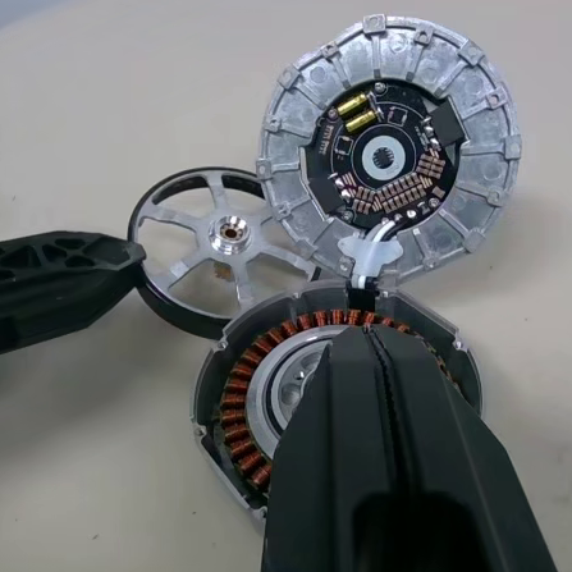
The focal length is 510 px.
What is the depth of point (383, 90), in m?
0.175
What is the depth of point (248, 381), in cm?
17.5
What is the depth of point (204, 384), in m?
0.170
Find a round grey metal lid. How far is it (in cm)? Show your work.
Position in the image: (412, 53)
Edge pixels: (280, 220), (503, 82)
Span in the image = sqrt((503 - 280)**2 + (220 - 82)**2) = 262 px
True span ~ 8.9 cm
Depth = focal length * true span / span in the image = 510 * 8.9 / 262 = 17.3 cm
